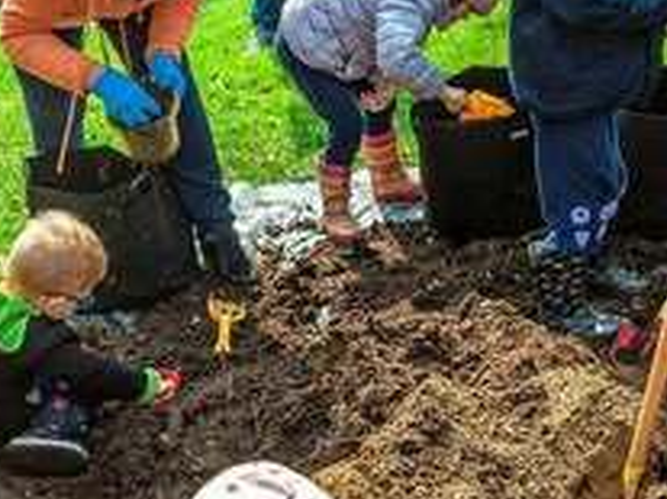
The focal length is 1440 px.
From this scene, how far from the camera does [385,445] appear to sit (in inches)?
144

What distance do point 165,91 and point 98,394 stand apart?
998 mm

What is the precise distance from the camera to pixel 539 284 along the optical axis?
4.37 m

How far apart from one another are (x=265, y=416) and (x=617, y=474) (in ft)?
3.34

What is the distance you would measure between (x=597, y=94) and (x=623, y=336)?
686mm

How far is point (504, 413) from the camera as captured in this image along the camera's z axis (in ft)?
12.2

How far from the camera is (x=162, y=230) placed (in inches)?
182

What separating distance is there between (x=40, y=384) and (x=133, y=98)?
0.88 metres

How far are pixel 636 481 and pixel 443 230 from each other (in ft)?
5.35

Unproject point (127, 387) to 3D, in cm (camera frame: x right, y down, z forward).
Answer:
(-58, 39, 400)

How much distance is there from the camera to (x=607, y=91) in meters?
4.16

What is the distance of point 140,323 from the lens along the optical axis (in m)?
4.64

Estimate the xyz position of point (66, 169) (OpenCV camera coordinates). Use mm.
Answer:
(-869, -261, 4659)

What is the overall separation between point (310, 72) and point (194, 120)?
0.47 m

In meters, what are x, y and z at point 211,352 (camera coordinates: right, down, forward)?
(-0.38, 0.32, 4.42)

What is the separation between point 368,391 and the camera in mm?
3965

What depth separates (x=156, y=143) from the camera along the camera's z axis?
444 cm

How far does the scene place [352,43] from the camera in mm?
4774
